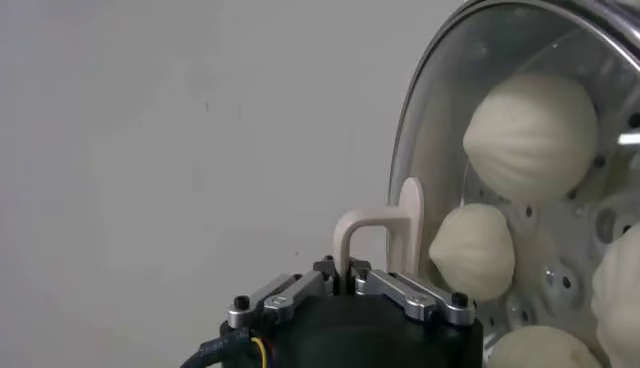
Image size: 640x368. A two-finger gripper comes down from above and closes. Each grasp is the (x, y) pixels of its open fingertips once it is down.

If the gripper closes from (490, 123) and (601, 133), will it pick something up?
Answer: Yes

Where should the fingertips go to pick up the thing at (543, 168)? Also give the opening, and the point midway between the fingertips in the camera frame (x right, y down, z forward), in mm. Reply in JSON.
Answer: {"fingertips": [[503, 82], [565, 199]], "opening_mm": 88, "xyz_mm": [123, -31, 193]}

